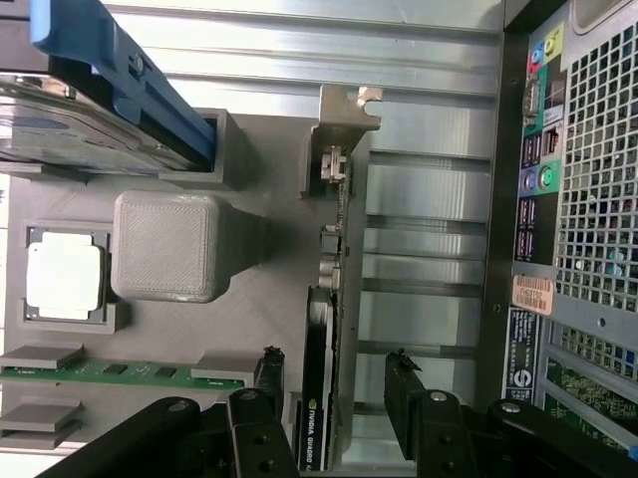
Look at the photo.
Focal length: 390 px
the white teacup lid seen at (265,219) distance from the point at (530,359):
not in the image
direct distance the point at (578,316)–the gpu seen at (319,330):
11.4 centimeters
